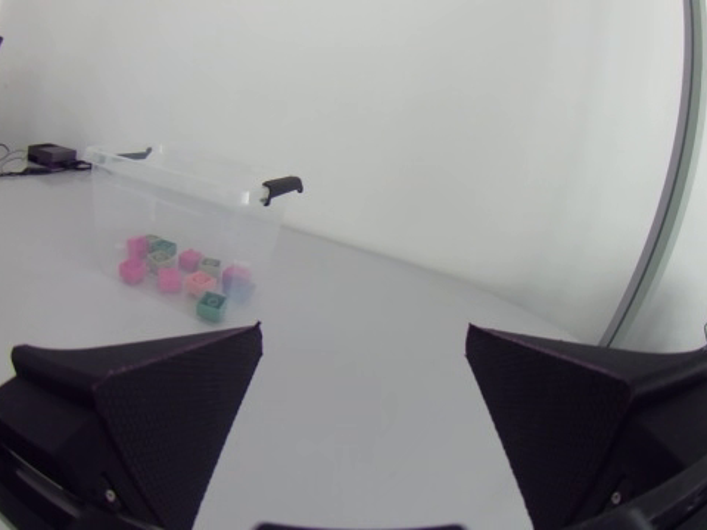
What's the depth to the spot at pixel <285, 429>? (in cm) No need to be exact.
The camera is 28cm from the spot at pixel <285, 429>.
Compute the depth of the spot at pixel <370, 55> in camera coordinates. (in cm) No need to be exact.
Somewhere near 66cm.
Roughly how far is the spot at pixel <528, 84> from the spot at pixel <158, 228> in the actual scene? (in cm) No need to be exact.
About 79cm apart.
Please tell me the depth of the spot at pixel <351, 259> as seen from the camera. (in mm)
I'd estimate 723mm.
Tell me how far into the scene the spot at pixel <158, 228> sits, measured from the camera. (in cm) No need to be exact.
The spot at pixel <158, 228> sits about 34cm away.
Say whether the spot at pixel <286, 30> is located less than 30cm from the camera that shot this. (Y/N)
N.
